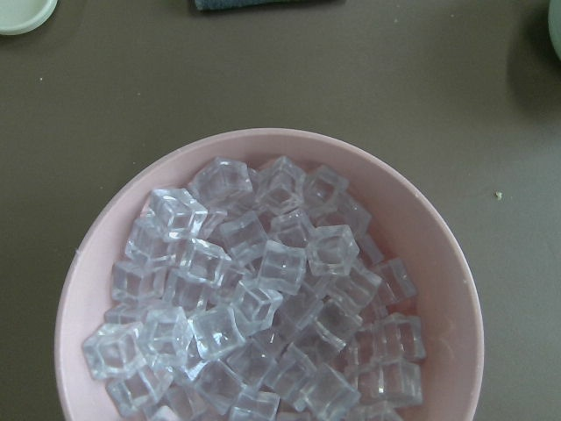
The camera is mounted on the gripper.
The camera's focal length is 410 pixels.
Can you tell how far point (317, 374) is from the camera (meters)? The depth is 0.24 meters.
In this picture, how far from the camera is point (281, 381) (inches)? Looks like 9 inches.
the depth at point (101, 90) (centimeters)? It's roughly 31 centimeters from the lens.
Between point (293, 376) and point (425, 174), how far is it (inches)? My estimate is 7 inches.
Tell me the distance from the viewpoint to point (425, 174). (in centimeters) It's roughly 31 centimeters from the lens.
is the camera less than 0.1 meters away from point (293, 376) no
